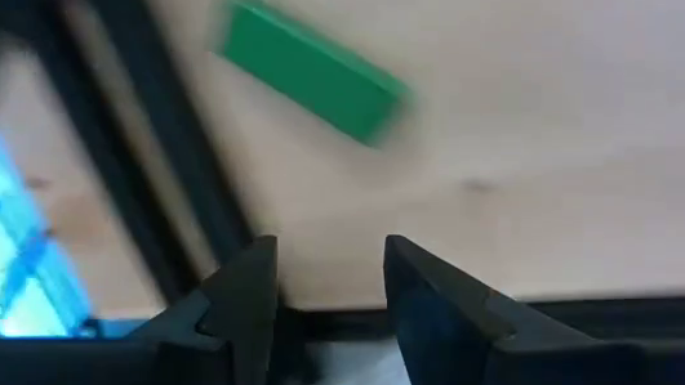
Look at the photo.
The estimated length of the green block is 7.8 centimetres.
The green block is approximately 2.8 centimetres in width.
The green block has a depth from the camera of 16.7 centimetres.
